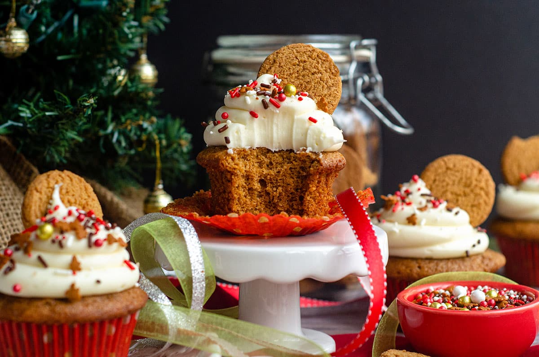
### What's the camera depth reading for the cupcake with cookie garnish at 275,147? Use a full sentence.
Seen from the camera, the cupcake with cookie garnish at 275,147 lies at a depth of 17.5 inches.

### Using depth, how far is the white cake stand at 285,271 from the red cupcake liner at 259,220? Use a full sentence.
Between the white cake stand at 285,271 and the red cupcake liner at 259,220, the distance is 1.0 inches.

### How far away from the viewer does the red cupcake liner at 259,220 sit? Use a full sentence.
Judging by eye, the red cupcake liner at 259,220 is 16.7 inches from the camera.

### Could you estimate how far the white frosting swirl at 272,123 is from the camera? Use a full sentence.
The white frosting swirl at 272,123 has a depth from the camera of 17.4 inches.

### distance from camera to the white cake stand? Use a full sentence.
Looking through the camera, the white cake stand is about 16.5 inches away.

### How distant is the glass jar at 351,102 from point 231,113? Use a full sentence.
Taking depth into account, point 231,113 and the glass jar at 351,102 are 7.8 inches apart.

